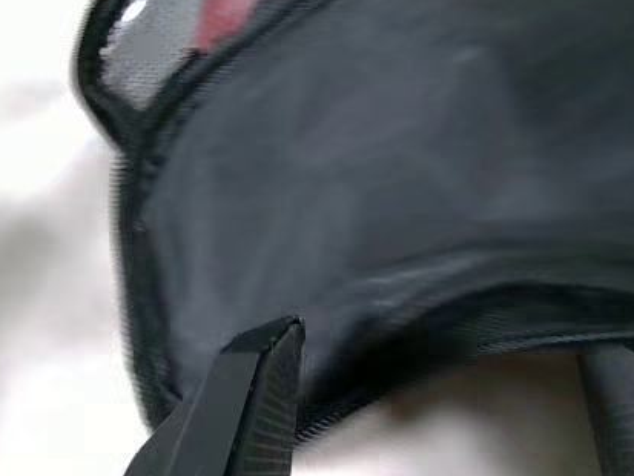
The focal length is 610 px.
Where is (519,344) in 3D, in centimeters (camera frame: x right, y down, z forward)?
(2.9, 1.5, 8.3)

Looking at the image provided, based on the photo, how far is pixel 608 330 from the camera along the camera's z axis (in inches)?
2.96

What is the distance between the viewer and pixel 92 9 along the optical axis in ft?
0.834

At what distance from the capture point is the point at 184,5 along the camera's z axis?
0.219 meters

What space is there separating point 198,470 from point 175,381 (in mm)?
95

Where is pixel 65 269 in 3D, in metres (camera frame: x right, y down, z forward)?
(-0.098, 0.013, 0.246)

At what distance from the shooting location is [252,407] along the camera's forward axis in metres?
0.071

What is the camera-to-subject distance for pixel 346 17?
0.531 feet

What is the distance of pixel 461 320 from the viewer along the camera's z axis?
3.61 inches

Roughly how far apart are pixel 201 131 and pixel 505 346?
130 millimetres

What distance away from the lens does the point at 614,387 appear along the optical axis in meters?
0.076

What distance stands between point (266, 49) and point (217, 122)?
0.025m

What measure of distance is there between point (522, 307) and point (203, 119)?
132mm

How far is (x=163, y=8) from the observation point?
0.228 metres

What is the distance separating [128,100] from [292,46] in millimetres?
82

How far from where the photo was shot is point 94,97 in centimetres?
24.7

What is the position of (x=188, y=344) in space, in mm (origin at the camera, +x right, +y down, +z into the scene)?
(-33, 28, 158)

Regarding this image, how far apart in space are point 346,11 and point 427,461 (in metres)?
0.114
